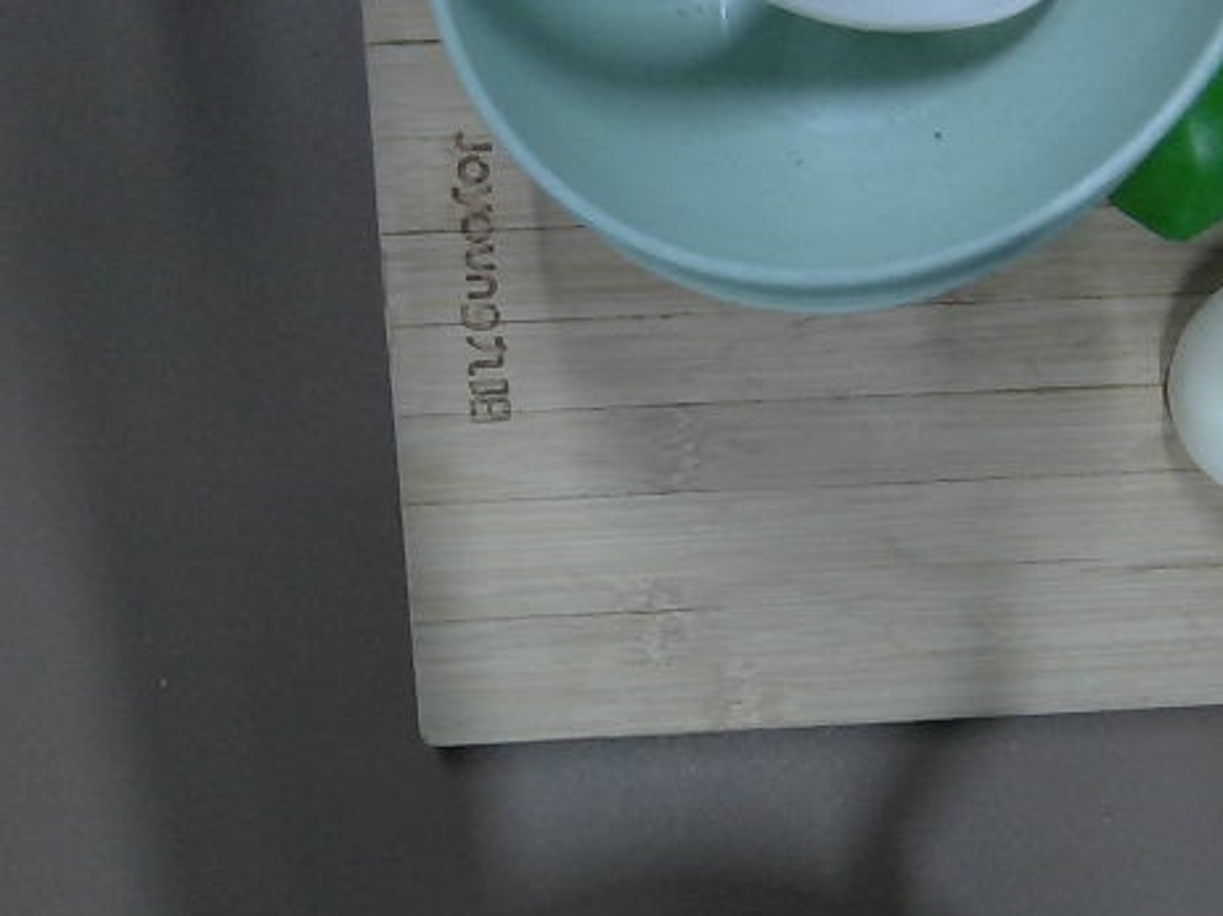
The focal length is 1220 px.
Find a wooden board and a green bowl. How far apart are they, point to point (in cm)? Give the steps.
Wooden board: pixel (729, 520), depth: about 31.0 cm
Green bowl: pixel (782, 162), depth: about 23.9 cm
Difference in the image plane: about 7.5 cm
Depth difference = 31.0 - 23.9 = 7.1 cm
Straight-line distance = sqrt(difference in the image plane^2 + depth difference^2) = sqrt(7.5^2 + 7.1^2) = 10.3 cm
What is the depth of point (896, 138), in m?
0.238
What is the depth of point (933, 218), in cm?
21.9
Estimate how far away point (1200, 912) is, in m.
0.336
